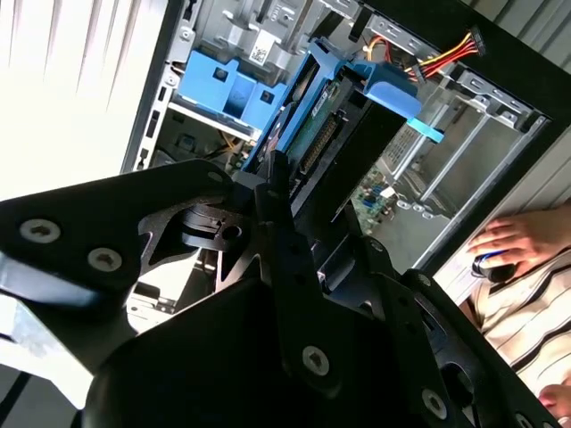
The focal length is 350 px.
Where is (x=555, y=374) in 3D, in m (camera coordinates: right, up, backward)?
(0.512, -0.308, -0.660)

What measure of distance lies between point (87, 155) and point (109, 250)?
1.638 ft

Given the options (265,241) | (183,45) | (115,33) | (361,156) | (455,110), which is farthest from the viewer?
(455,110)

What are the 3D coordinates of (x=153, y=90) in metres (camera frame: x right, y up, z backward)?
(-0.109, 0.102, -0.294)

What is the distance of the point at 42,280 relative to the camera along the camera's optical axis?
6.3 centimetres

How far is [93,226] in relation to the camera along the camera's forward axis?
7.5 centimetres

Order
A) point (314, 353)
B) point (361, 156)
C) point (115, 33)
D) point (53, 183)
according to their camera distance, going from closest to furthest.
point (314, 353) < point (361, 156) < point (115, 33) < point (53, 183)

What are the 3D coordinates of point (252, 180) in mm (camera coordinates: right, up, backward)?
(-12, 12, -128)

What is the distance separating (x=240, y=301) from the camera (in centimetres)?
7.8

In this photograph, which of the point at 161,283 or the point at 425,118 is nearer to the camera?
the point at 425,118

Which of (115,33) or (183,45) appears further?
(115,33)

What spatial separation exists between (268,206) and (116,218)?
0.045 m

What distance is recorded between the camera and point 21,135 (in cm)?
48.0

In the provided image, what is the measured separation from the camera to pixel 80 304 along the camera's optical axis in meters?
0.066

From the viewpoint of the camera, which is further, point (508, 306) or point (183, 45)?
point (508, 306)

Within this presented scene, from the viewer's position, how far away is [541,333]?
0.685 m

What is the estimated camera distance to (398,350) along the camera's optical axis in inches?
3.10

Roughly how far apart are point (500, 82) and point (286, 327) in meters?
0.323

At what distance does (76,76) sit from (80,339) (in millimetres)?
482

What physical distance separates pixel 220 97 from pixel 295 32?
0.081 meters

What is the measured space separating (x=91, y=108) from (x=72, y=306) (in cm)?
48.0

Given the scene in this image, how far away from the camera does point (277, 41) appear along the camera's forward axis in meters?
0.285

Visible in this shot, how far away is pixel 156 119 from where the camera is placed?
309 millimetres
